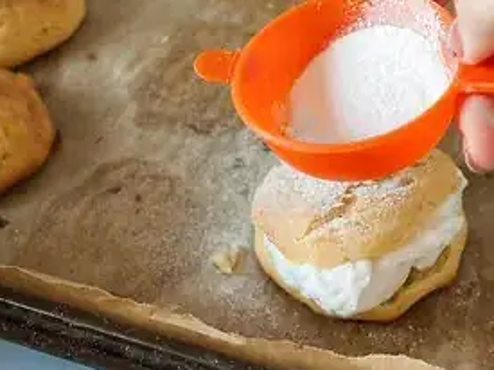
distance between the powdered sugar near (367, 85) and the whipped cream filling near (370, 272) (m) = 0.084
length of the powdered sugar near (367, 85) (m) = 0.051
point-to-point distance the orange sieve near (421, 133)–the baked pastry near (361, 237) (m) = 0.086
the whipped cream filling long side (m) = 0.061
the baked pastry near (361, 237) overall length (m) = 0.073
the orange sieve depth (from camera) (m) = 0.526
